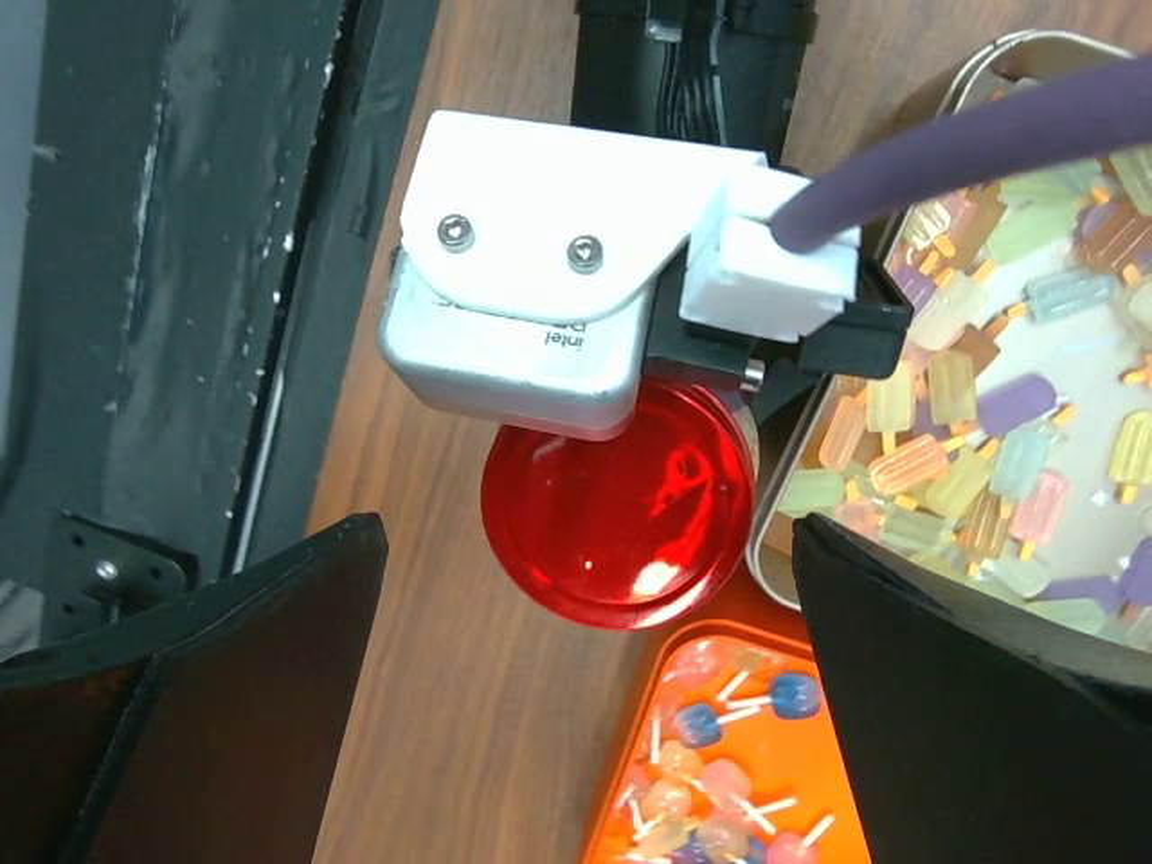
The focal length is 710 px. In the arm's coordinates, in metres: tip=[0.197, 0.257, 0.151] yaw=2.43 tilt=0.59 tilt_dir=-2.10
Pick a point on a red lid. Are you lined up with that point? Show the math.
Red lid: at (618, 531)
Spot straight below the gripper: (588, 514)
Offset right in the image ≈ 0.007 m
Offset up in the image ≈ -0.003 m
Image right, in the arm's axes = (cos(yaw), sin(yaw)) = (cos(2.43), sin(2.43)) = (-0.757, 0.653)
Image up, in the arm's axes = (-sin(yaw), cos(yaw)) = (-0.653, -0.757)
Move = offset right × image right + offset up × image up = 0.007 × (-0.757, 0.653) + (-0.003) × (-0.653, -0.757) = (-0.003, 0.007) m
Target = tip + move = (0.197, 0.257) + (-0.003, 0.007) = (0.194, 0.264) m
Distance to move = √((-0.003)² + 0.007²) = 0.008 m
Lined up (within 0.02 m)? 0.008 < 0.02, so yes
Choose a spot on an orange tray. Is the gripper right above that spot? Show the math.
Orange tray: at (789, 756)
Spot straight below the gripper: (588, 514)
Offset right in the image ≈ 0.076 m
Offset up in the image ≈ -0.171 m
Image right, in the arm's axes = (cos(yaw), sin(yaw)) = (cos(2.43), sin(2.43)) = (-0.757, 0.653)
Image up, in the arm's axes = (-sin(yaw), cos(yaw)) = (-0.653, -0.757)
Move = offset right × image right + offset up × image up = 0.076 × (-0.757, 0.653) + (-0.171) × (-0.653, -0.757) = (0.054, 0.179) m
Target = tip + move = (0.197, 0.257) + (0.054, 0.179) = (0.251, 0.436) m
Distance to move = √(0.054² + 0.179²) = 0.187 m
Lined up (within 0.02 m)? 0.187 ≥ 0.02, so no
